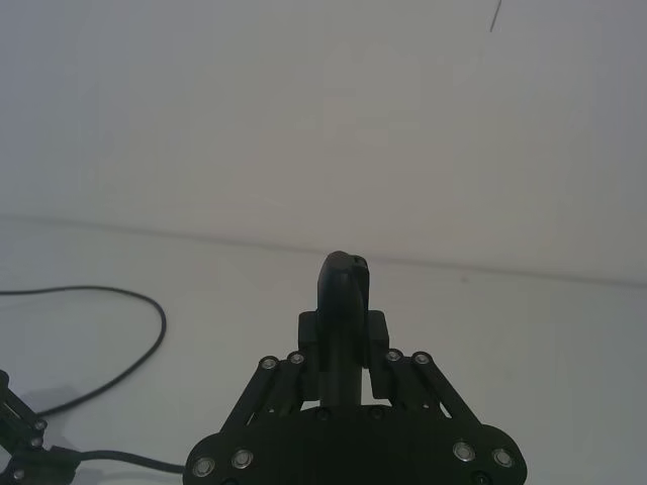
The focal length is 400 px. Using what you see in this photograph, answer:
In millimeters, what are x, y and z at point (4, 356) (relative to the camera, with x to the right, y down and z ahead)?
(-343, 122, 420)

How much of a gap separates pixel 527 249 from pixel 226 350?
1.441 feet

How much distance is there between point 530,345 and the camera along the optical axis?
0.444 m

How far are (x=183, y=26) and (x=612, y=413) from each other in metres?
0.674

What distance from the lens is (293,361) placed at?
14.8 cm

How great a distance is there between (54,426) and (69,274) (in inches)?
10.33

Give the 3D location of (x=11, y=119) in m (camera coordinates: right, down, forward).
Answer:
(-0.532, -0.208, 0.666)

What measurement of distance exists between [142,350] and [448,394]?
396 mm

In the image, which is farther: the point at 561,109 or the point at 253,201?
the point at 253,201

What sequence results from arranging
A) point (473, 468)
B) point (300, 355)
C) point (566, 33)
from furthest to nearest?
1. point (566, 33)
2. point (300, 355)
3. point (473, 468)

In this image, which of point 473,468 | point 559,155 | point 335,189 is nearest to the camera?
point 473,468

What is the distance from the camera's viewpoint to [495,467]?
9.6 centimetres

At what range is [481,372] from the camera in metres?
0.409

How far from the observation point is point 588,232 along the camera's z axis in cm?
54.5

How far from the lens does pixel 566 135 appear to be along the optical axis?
493mm

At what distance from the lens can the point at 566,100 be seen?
47.3 centimetres

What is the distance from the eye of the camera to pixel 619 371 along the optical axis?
0.418 meters

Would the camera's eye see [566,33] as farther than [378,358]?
Yes

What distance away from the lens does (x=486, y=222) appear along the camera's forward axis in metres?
0.570

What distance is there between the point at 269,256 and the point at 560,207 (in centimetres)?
41.4

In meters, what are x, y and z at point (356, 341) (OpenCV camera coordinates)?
(0.012, 0.038, 0.155)

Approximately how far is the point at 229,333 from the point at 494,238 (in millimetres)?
393
